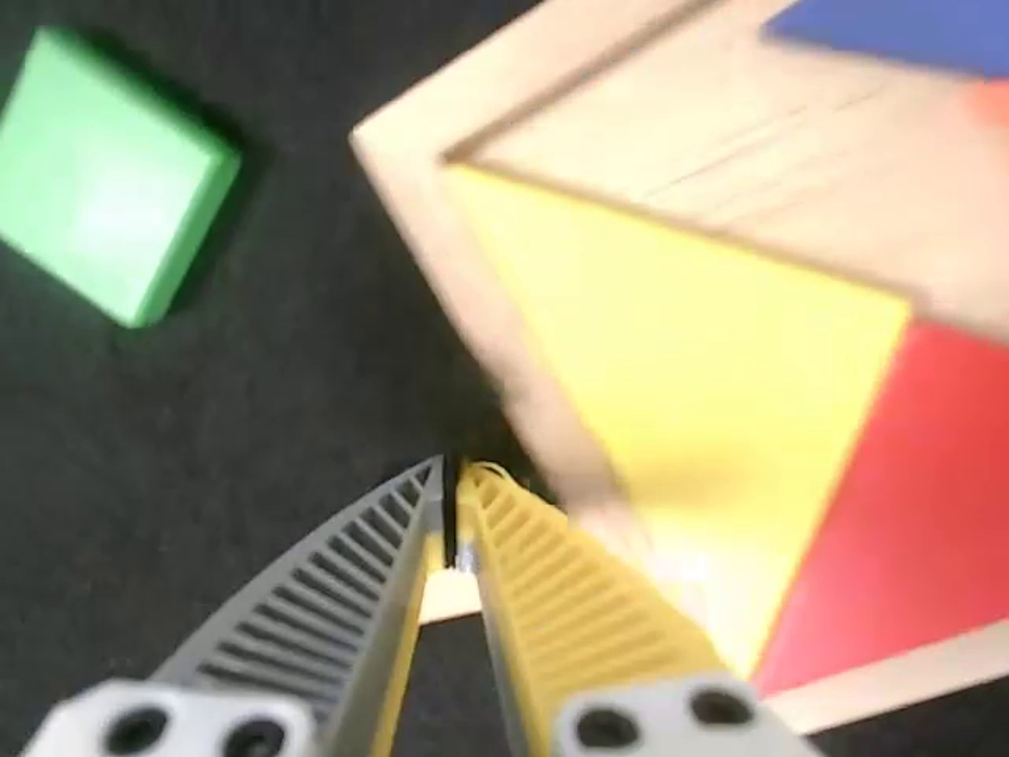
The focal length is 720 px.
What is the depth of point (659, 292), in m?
0.107
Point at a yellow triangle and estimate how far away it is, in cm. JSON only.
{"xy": [722, 366], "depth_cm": 10.8}
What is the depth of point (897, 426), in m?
0.105
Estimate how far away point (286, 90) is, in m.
0.113
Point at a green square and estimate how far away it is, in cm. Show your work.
Pixel: (114, 182)
Edge pixels: (39, 266), (153, 93)
Span in the image = √((153 - 39)² + (266 - 93)²) = 207 px
Real span ≈ 3.6 cm
Depth = focal length · real span / span in the image = 720 · 3.6 / 207 = 12.5 cm
